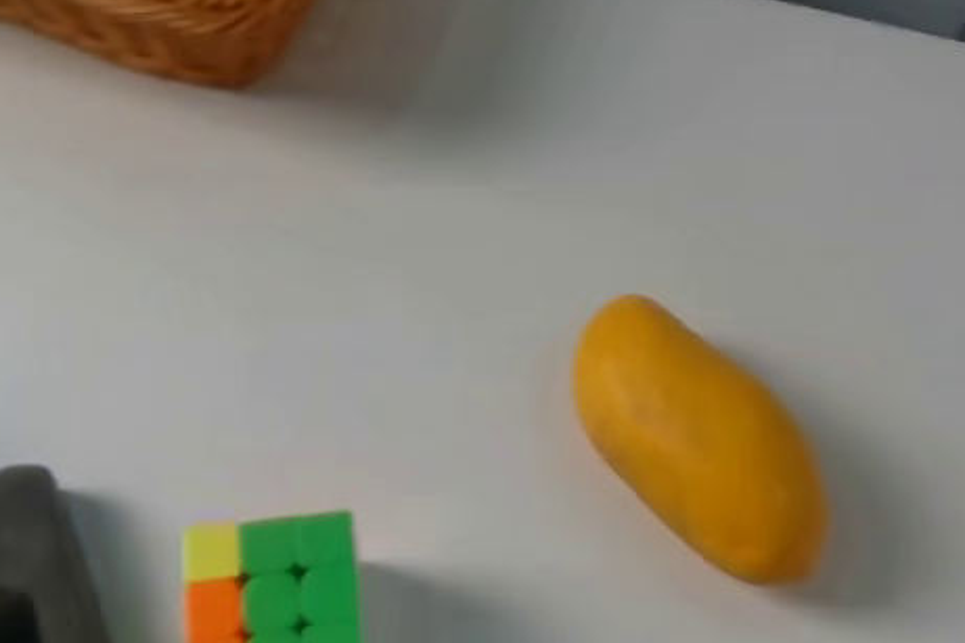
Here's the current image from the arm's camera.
Q1. What is the fingertip distance to the basket at [147, 9]? I need it in cm. Round it.
A1. About 40 centimetres from the basket at [147, 9].

Q2. How far does the hand need to go straight ahead to be even with the block at [42, 585]? I need it in cm. Round it.
A2. Something like 26 centimetres.

Q3. What is the remaining forward travel for the fingers to reach the cube at [273, 616]? I need it in cm. Round it.
A3. Around 23 centimetres forward.

Q4. Does aligning the hand with the block at [42, 585] involve moving right?
A4. No

Q5. How much do the fingers need to go left or right to get in line with the cube at [273, 616]? I need it in cm. Round it.
A5. 7 centimetres left.

